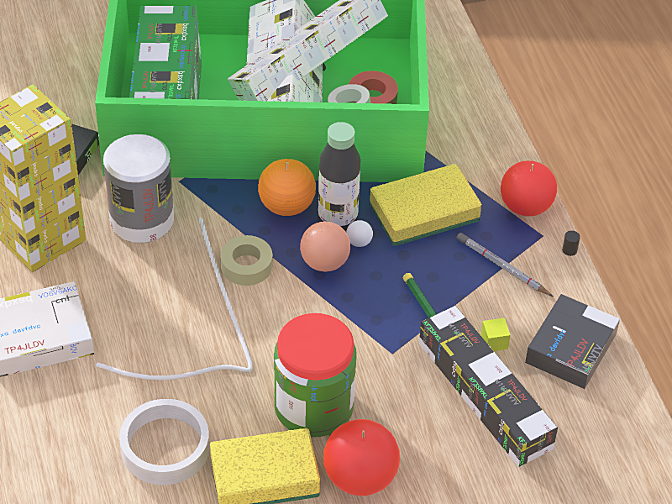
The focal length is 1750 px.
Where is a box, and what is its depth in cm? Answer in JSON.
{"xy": [572, 341], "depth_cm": 189.4}
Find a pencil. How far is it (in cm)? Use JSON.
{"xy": [502, 264], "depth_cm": 199.1}
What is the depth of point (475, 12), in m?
3.677
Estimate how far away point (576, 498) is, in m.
1.796
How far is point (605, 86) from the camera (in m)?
3.540
